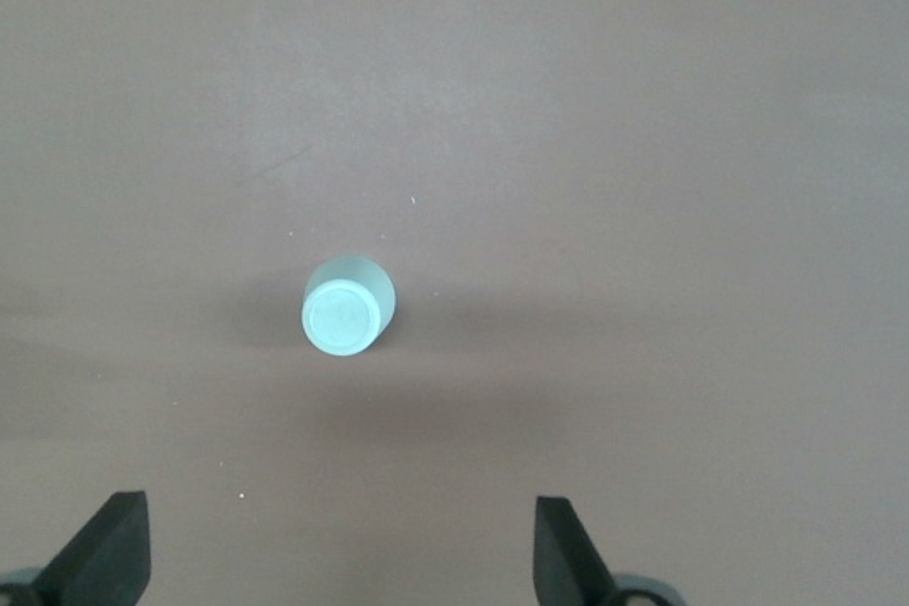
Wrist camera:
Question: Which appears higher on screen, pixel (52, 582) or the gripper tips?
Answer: The gripper tips.

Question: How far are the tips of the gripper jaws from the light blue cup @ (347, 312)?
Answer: 31.0 cm.

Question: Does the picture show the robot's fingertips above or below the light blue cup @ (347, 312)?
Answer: Below.

